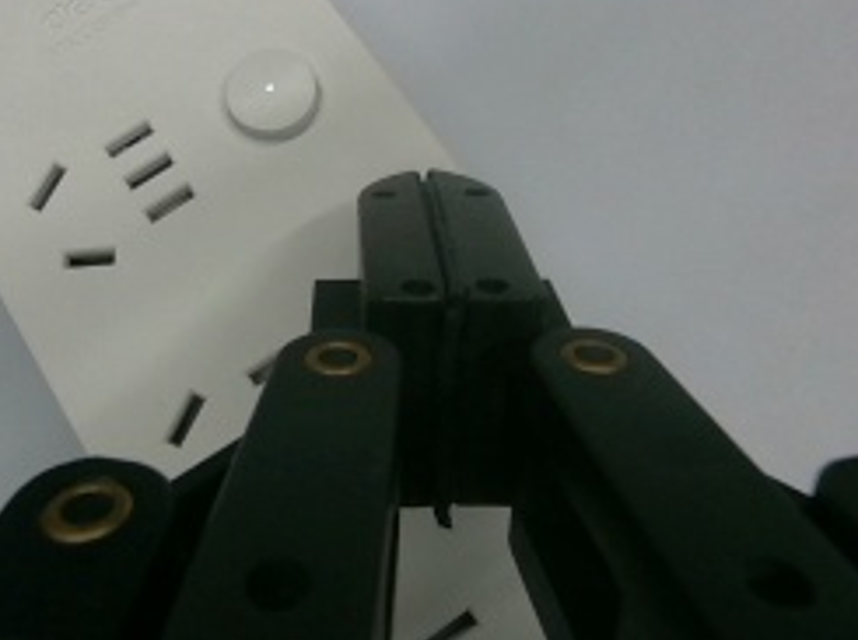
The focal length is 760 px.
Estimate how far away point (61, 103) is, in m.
0.121
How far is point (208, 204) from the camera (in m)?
0.116
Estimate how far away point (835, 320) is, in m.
0.137
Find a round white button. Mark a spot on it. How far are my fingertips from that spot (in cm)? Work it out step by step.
Where the fingertips would meet: at (405, 243), depth: about 10.8 cm
Round white button: at (271, 82), depth: about 11.9 cm
Ahead = object depth - fingertip depth = 11.9 - 10.8 = 1.1 cm
Right of the fingertips: about -2.0 cm
Down from the fingertips: about -2.6 cm
Straight-line distance = sqrt(ahead^2 + right^2 + down^2) = sqrt(1.1^2 + (-2.0)^2 + (-2.6)^2) = 3.5 cm
